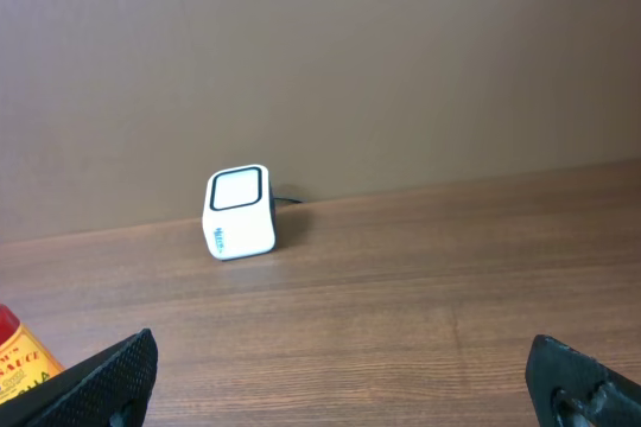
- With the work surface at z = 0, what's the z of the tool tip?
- About 0.185 meters
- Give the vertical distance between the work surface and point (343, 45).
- About 0.230 meters
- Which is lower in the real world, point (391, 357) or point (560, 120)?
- Point (391, 357)
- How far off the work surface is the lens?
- About 0.257 meters
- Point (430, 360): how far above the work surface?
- About 0.000 meters
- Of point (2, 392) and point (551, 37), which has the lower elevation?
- Point (2, 392)
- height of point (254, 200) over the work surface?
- About 0.067 meters
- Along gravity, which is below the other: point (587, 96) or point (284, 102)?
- Point (587, 96)
